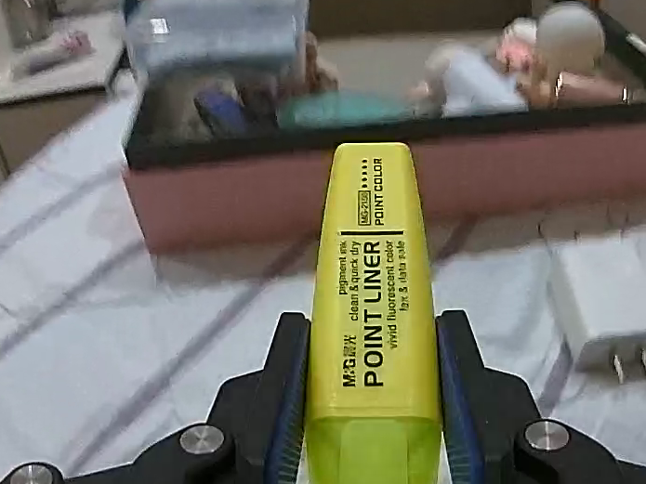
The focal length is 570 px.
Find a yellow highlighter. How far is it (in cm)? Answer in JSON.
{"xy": [372, 436], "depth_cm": 9.5}
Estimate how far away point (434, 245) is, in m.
0.258
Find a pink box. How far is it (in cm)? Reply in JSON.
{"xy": [243, 188], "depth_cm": 24.3}
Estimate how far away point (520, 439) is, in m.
0.079
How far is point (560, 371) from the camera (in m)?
0.202
